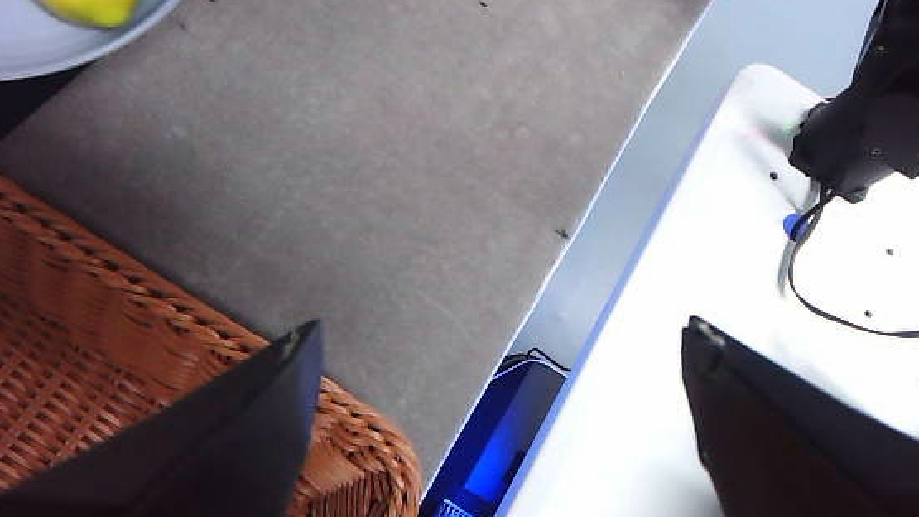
Along the gripper's pointing direction, how far is the fingertip plane from the basket located at (x=85, y=343)?
Approximately 189 millimeters.
Quick one: lateral offset from the jaws to the basket located at (x=85, y=343)?
Roughly 194 millimeters to the left for the basket located at (x=85, y=343).
